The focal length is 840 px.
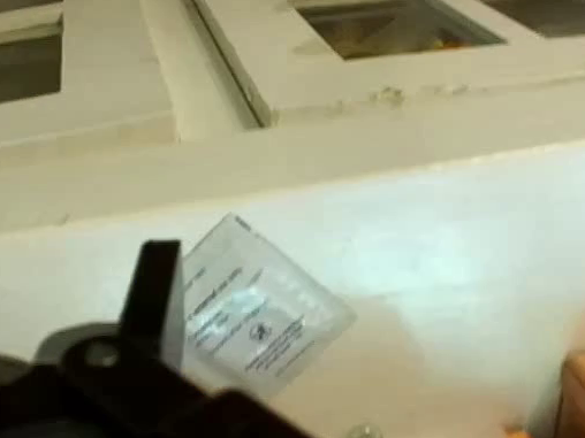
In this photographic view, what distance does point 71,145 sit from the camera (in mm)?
397

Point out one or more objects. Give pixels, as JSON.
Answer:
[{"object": "clear packet", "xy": [266, 306]}]

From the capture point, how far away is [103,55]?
0.516 metres

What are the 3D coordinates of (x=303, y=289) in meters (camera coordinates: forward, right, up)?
(0.345, 0.004, -0.028)

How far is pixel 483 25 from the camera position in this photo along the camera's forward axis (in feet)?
1.766

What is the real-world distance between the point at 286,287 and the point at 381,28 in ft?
1.144

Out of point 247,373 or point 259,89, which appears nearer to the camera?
point 247,373

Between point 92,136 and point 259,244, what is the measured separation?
0.392ft

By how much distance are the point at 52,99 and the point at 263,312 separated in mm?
185

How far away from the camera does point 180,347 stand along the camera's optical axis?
14.9 centimetres

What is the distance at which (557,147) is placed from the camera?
340 millimetres

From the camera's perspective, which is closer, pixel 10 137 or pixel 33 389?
pixel 33 389

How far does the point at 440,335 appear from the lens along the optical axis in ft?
1.223

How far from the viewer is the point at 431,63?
457mm

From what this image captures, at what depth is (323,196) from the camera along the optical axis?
32.6 centimetres

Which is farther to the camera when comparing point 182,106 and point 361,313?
point 182,106

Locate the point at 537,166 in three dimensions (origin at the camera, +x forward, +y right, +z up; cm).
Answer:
(34.1, 9.7, 2.2)

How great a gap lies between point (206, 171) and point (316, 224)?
0.159 feet
